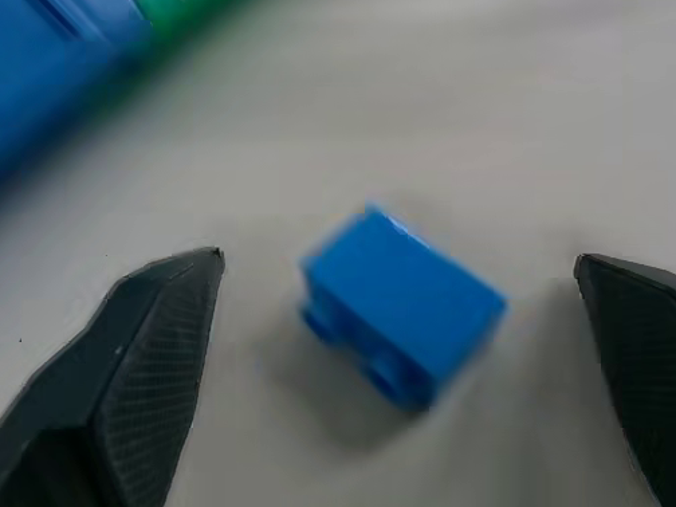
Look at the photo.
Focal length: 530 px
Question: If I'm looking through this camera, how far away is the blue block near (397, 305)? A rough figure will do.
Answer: 97 millimeters

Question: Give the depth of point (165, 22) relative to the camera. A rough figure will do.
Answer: 149 millimeters

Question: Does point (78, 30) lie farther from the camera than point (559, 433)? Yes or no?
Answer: Yes

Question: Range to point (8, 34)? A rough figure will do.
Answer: 121 millimeters

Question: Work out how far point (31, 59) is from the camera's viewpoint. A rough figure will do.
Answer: 122 millimeters

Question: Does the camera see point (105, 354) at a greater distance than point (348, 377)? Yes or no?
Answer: No

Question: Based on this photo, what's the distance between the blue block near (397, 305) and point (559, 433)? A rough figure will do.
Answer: 38 millimeters

